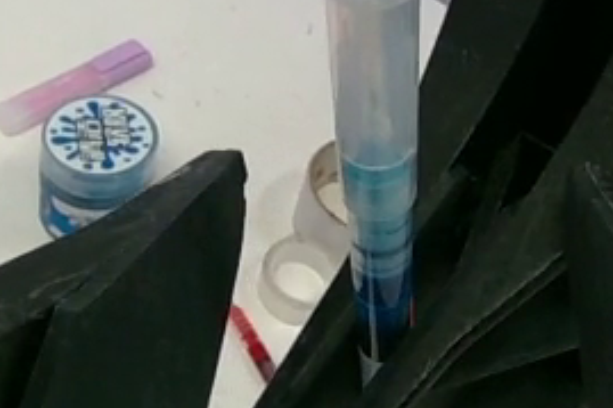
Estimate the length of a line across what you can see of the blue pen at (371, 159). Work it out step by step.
Real size ≈ 1.0 cm
Edges: (340, 159), (415, 159)
Apparent size = 415 - 340 = 75 px
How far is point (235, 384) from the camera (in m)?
0.497
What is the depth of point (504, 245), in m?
0.158
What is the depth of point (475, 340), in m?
0.161
